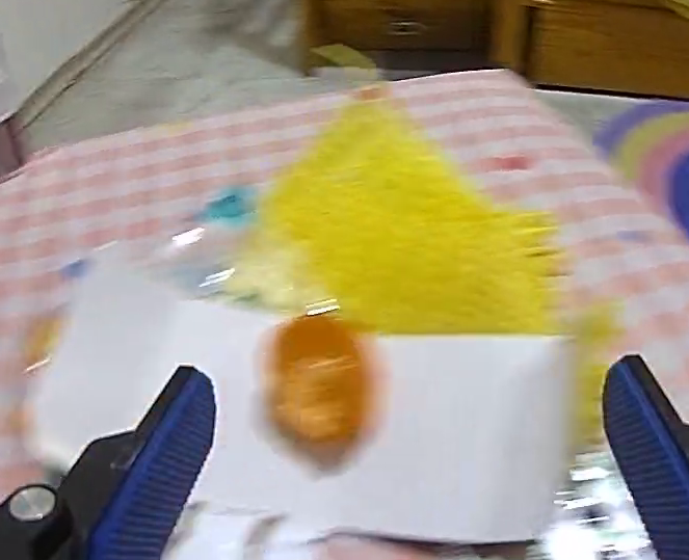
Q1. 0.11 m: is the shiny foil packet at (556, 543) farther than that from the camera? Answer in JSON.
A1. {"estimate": true}

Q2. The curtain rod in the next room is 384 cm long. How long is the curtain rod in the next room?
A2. 384 cm

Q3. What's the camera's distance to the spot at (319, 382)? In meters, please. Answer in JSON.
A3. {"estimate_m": 0.220}

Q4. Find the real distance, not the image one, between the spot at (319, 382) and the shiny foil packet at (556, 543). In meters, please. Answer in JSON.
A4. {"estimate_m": 0.098}

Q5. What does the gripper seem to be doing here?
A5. Reaching towards items on a table

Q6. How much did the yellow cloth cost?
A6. I can't tell what the yellow cloth cost from a photo.

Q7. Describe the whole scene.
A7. A blurry view shows a table with a pink and white checked cover, with a fuzzy yellow cloth, a white sheet-like item, a rounded orange object and some shiny clear or silvery items on it. Two blue-padded gripper fingers come in at the lower corners. Wooden furniture, a pale floor and part of a colourful curved pattern are visible behind the table.

